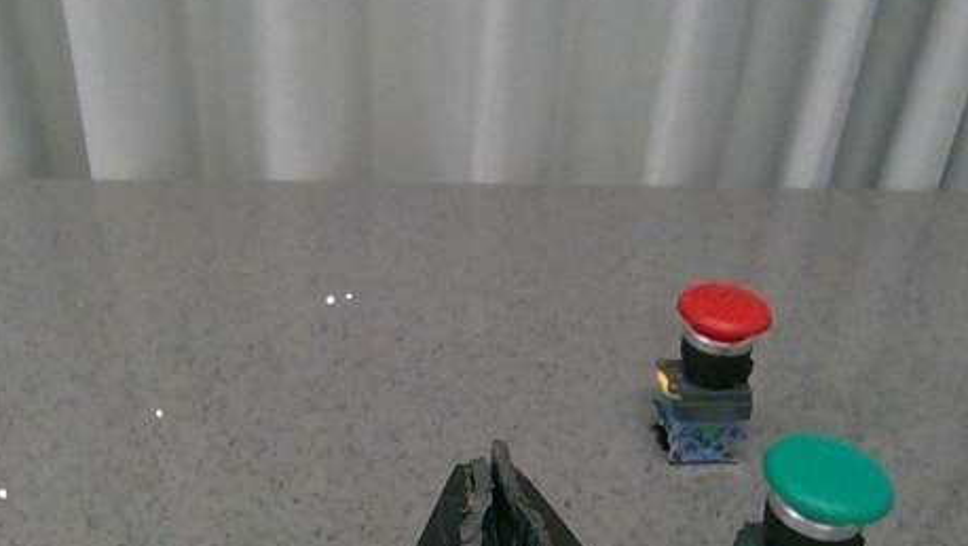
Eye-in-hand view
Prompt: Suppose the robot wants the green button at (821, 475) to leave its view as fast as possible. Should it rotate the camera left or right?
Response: left

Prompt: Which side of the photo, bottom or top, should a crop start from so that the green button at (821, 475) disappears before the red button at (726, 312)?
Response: bottom

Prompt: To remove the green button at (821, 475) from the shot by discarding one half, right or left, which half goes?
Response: right

